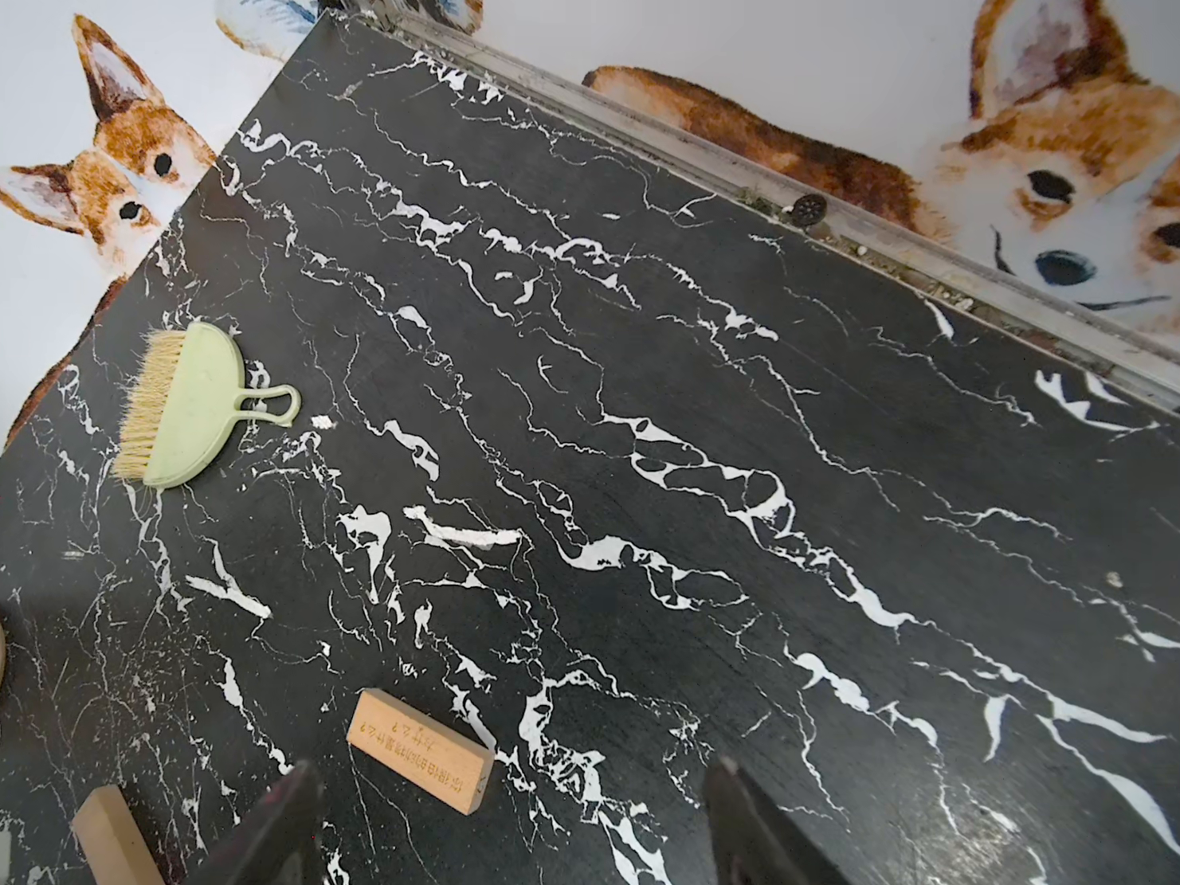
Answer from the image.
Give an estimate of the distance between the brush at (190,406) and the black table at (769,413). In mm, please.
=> Close to 382 millimeters.
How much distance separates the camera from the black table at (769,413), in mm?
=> That's 251 millimeters.
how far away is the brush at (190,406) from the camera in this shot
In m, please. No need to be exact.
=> Around 0.39 meters.
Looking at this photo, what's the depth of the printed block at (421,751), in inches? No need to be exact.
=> Maybe 10 inches.
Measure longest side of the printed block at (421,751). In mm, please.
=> It comes to about 78 millimeters.
